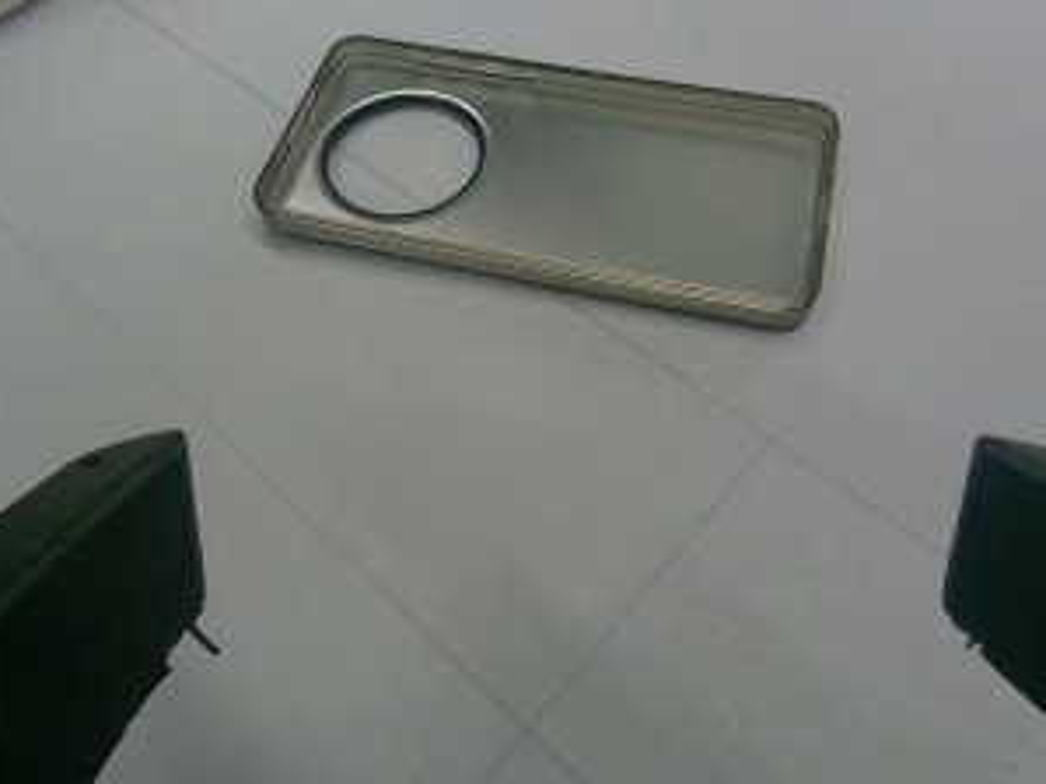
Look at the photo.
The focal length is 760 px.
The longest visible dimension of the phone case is 17.4 centimetres.
